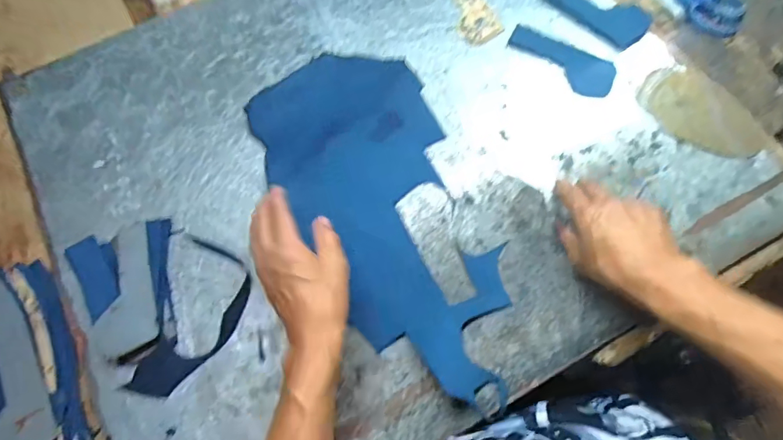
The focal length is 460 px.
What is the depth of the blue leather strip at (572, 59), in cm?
57.5
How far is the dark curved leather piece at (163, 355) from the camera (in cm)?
47.5
